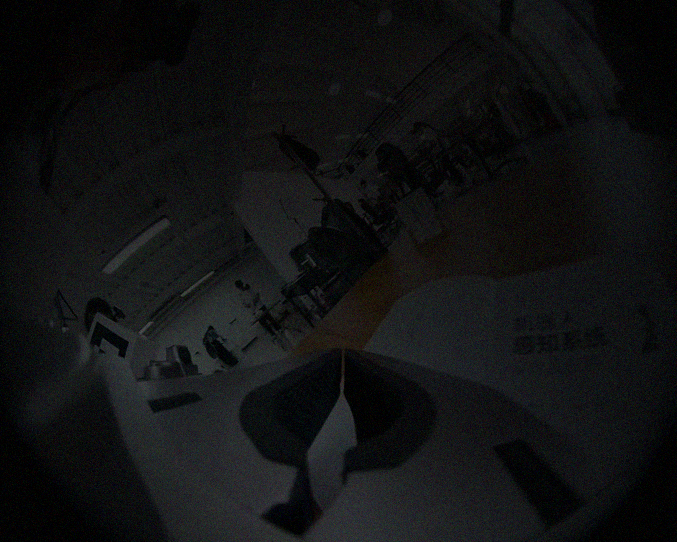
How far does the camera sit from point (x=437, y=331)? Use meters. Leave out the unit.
0.176
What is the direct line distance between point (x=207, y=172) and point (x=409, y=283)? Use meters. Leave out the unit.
2.904
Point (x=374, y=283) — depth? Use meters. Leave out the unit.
0.460
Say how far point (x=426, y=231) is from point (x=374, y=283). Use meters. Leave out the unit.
0.210
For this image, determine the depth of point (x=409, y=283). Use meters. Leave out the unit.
0.324
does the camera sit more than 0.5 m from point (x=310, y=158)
Yes.
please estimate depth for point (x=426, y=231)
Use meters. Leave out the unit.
0.418
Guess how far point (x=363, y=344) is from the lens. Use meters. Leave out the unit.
0.256
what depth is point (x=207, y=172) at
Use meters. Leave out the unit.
1.664
